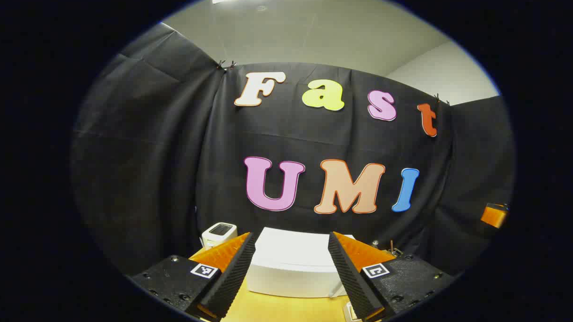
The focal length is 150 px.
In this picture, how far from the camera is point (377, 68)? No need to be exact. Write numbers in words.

eight hundred thirty-nine millimetres

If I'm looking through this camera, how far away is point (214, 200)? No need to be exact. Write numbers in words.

seven hundred fifty-four millimetres

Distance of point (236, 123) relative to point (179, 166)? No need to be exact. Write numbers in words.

four hundred five millimetres

